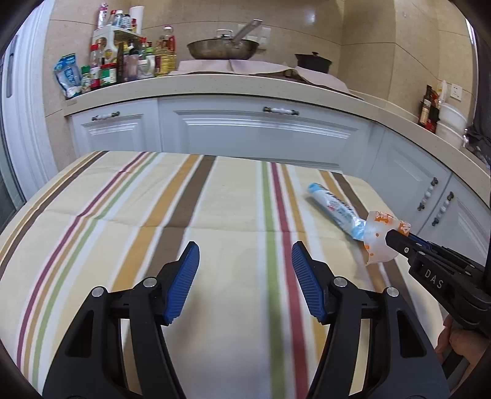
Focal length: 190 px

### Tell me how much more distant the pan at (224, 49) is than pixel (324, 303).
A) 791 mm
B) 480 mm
B)

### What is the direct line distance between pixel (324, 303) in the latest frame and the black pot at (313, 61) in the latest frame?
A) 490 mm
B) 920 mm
B)

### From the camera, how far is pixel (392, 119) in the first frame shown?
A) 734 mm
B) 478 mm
B)

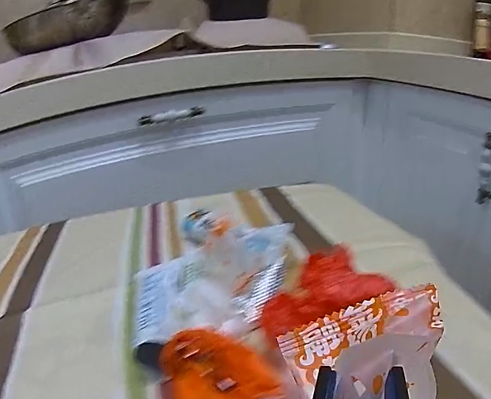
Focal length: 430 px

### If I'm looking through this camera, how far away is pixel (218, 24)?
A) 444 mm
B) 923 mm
B)

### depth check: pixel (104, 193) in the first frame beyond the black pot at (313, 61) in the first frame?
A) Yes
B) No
B)

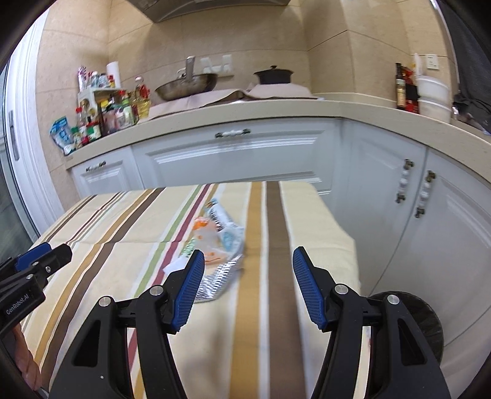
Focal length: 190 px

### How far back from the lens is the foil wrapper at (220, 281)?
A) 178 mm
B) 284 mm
A)

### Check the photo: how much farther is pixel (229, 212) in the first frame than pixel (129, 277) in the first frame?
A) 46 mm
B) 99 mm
B)

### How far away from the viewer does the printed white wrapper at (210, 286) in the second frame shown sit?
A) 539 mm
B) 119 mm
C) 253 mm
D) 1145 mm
C)

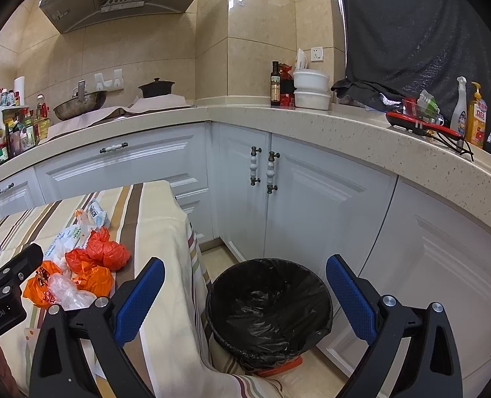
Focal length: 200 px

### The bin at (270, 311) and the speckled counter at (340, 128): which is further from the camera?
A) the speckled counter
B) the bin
B)

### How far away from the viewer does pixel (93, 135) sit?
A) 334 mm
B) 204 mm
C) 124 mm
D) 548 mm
D)

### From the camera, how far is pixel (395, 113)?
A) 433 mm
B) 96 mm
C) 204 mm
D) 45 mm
A)

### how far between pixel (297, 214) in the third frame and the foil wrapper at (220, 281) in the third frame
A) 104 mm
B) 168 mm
B)

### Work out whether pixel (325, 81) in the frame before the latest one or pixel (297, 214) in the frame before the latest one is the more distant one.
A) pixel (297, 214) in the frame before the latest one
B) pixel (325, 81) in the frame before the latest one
B)

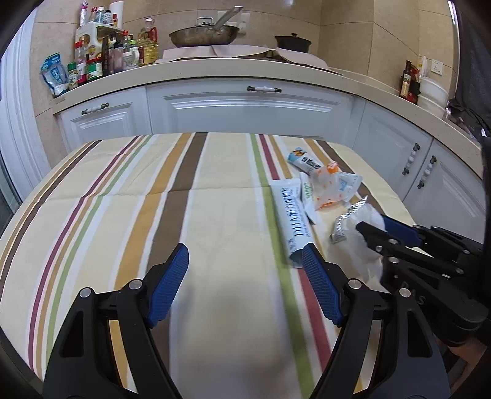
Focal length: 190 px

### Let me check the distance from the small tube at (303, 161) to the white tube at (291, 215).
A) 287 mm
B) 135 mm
B)

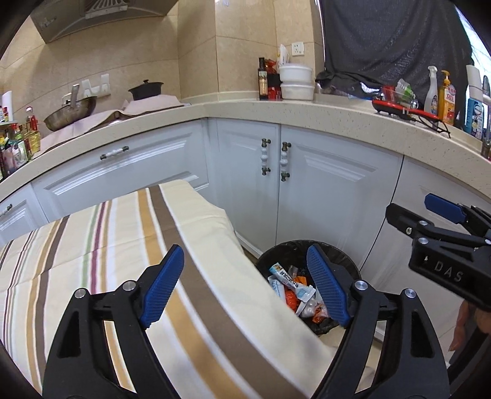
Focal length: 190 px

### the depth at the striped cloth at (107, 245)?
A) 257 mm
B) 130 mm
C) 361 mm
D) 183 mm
A)

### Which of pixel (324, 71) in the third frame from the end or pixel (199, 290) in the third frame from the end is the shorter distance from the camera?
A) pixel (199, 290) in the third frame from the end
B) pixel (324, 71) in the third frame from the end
A)

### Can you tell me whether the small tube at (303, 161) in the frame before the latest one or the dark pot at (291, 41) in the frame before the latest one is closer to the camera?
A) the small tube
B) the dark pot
A)

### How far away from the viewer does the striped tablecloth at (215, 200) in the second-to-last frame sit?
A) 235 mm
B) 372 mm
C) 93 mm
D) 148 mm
A)

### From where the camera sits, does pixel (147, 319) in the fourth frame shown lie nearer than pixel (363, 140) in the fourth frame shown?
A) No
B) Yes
B)

